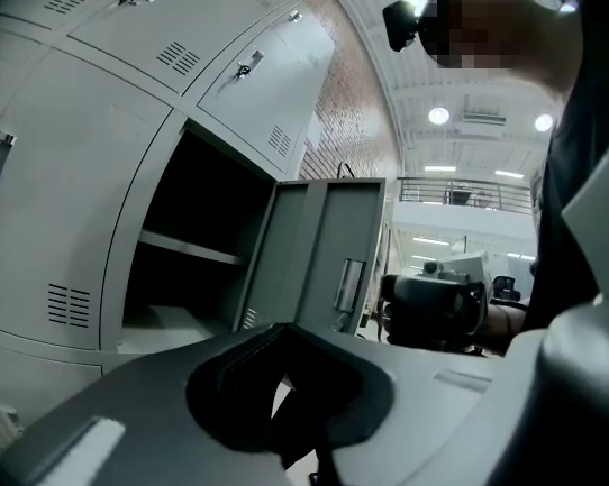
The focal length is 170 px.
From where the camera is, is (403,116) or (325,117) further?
(403,116)

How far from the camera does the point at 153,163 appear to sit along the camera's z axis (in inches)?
7.48

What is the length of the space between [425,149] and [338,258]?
588.4 cm

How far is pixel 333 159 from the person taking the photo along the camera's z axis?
5.016 feet

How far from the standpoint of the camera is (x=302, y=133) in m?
0.470

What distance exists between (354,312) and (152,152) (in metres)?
0.419

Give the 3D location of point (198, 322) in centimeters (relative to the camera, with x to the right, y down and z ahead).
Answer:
(-29.7, 22.7, 40.0)

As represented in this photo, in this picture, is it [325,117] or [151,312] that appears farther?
[325,117]

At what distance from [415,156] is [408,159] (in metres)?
0.230

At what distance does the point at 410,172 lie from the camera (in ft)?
14.797

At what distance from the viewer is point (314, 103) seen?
0.498m

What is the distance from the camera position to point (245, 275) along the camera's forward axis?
0.438 metres

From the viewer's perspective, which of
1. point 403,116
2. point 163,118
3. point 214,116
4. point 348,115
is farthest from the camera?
point 403,116

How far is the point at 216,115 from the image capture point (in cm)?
25.6

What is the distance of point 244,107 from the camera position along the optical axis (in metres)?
0.300

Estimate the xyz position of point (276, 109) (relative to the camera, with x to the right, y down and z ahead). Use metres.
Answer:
(-0.067, -0.351, 0.374)

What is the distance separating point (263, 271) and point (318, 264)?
0.461 feet

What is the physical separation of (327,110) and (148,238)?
1.762 metres

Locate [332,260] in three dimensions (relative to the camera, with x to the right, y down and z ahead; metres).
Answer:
(0.051, 0.033, 0.314)

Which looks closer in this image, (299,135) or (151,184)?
(151,184)

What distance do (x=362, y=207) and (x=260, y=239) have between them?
239mm

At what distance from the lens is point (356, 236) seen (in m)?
0.304

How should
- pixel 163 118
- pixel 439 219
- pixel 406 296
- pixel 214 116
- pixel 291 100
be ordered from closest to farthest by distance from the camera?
pixel 406 296
pixel 163 118
pixel 214 116
pixel 291 100
pixel 439 219
